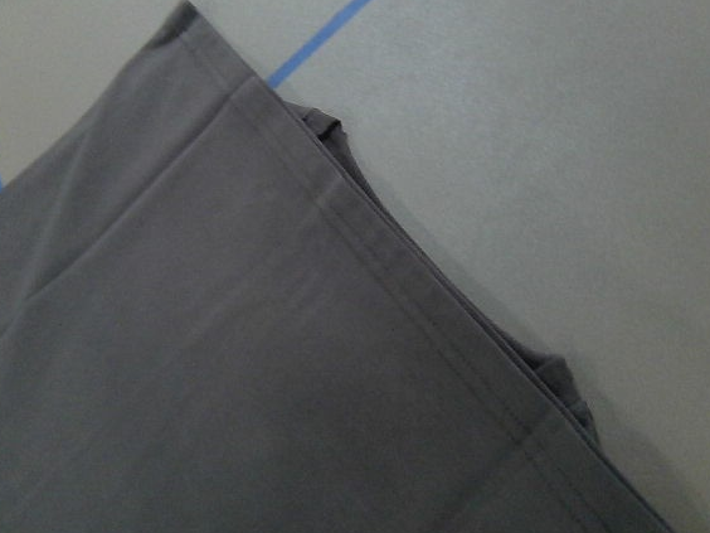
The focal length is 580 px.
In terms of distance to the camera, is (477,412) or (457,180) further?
(457,180)

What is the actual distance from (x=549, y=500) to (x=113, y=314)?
25.6 centimetres

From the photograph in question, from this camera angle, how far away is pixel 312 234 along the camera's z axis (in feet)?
0.985

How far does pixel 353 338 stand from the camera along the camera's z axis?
27.2cm

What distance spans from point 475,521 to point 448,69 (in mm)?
212

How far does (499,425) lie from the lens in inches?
9.17

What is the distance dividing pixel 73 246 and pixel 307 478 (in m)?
0.228

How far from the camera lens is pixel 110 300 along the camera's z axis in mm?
348

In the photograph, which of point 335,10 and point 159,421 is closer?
point 159,421

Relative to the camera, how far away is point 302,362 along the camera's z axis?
279 mm

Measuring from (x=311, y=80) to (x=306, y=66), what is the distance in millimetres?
11

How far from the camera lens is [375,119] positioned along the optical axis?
30.9 cm

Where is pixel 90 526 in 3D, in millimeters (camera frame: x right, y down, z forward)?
(-140, 137, 302)

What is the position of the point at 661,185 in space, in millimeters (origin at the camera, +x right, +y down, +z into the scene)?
(124, -33, 238)

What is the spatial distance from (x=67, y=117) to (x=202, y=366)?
242mm

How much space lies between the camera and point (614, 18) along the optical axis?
0.884 feet

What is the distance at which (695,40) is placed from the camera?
0.821 feet

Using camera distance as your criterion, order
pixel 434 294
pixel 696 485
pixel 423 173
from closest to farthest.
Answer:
1. pixel 696 485
2. pixel 434 294
3. pixel 423 173

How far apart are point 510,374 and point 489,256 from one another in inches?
2.10

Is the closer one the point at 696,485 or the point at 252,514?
the point at 696,485

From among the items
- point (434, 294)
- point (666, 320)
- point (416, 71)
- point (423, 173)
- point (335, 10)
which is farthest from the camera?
point (335, 10)

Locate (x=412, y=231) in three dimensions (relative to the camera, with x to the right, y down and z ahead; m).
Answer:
(0.027, -0.017, 0.279)

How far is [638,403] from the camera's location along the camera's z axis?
217 millimetres
